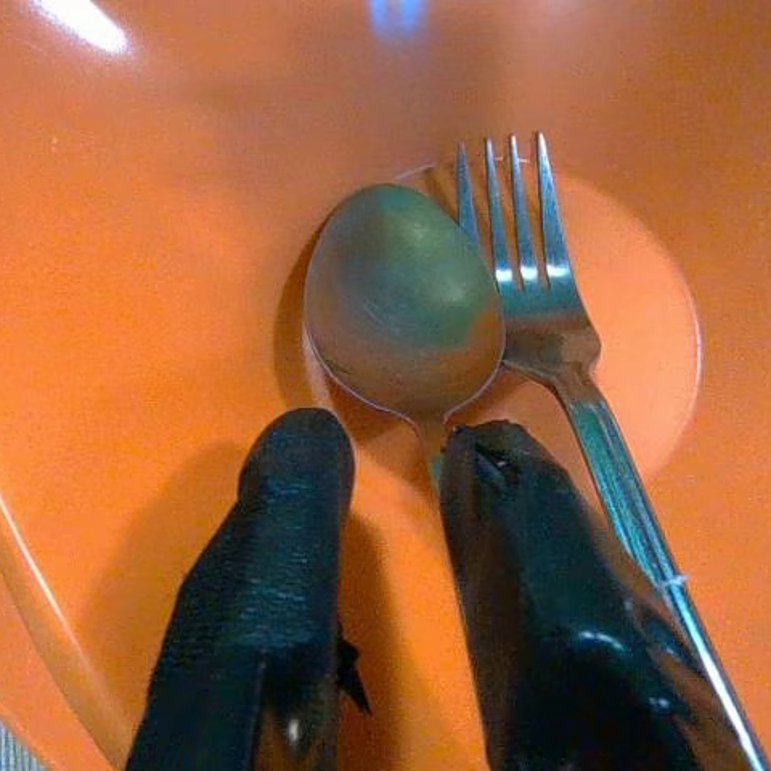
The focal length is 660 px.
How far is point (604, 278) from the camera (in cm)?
14.4
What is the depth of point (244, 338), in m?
0.13
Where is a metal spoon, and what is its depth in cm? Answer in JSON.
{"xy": [402, 305], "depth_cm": 12.4}
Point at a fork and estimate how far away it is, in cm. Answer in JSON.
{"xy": [530, 273], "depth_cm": 14.4}
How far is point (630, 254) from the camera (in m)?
0.15
